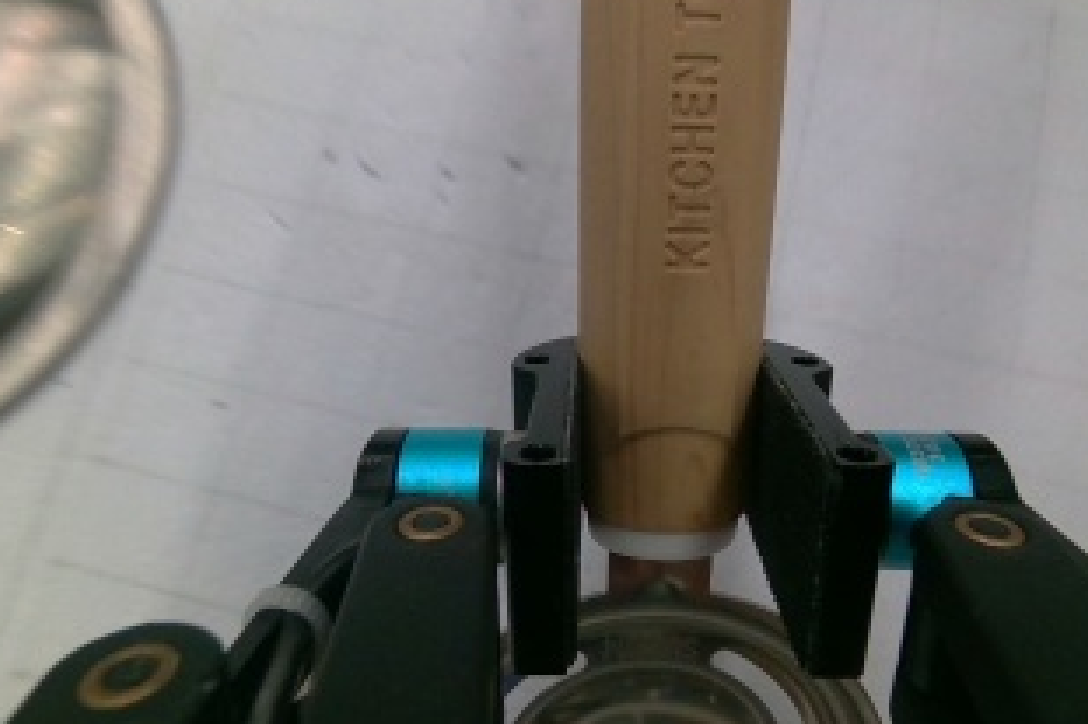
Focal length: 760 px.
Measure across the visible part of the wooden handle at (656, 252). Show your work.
Actual size: about 2.3 cm
Edges: (583, 251), (768, 254)
Apparent size = sqrt((768 - 583)^2 + (254 - 251)^2) = 185 px
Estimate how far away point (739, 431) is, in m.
0.098
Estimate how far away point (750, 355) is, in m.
0.096
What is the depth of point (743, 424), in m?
0.098
